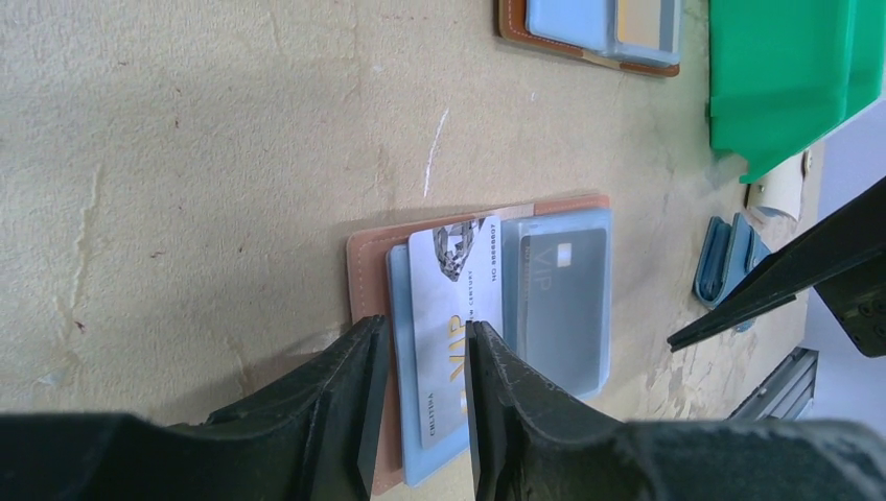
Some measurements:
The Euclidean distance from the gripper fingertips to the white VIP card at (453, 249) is 4 cm.
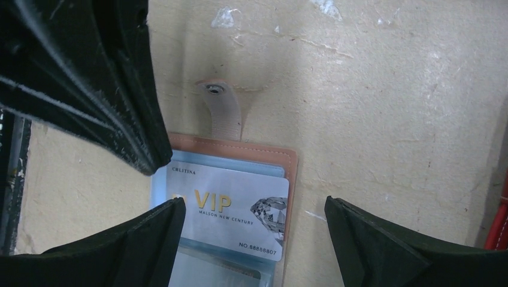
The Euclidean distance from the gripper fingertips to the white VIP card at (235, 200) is 2 cm.
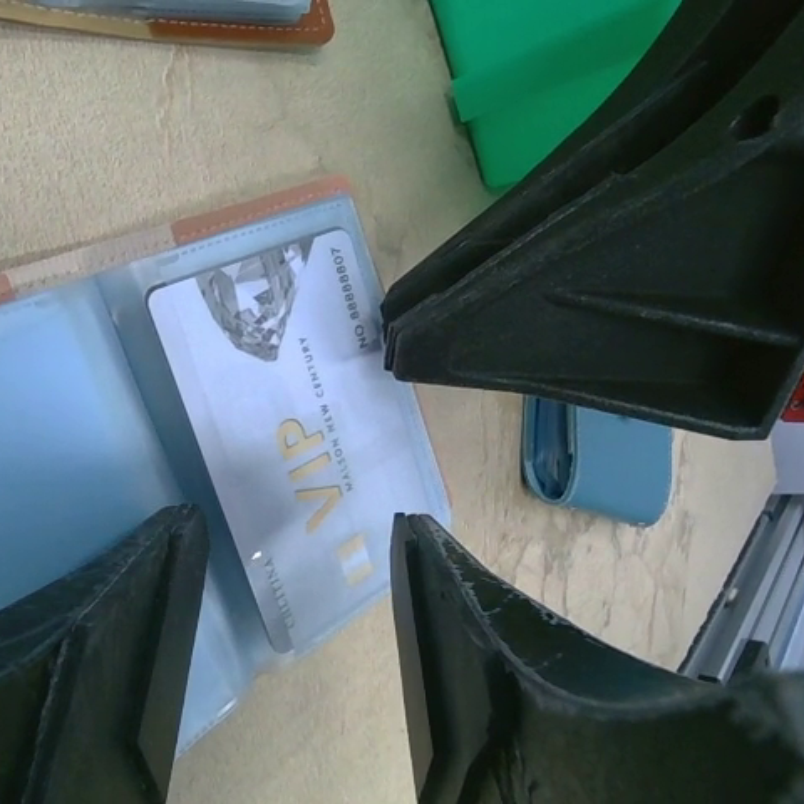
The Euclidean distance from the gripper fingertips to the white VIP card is 3 cm.
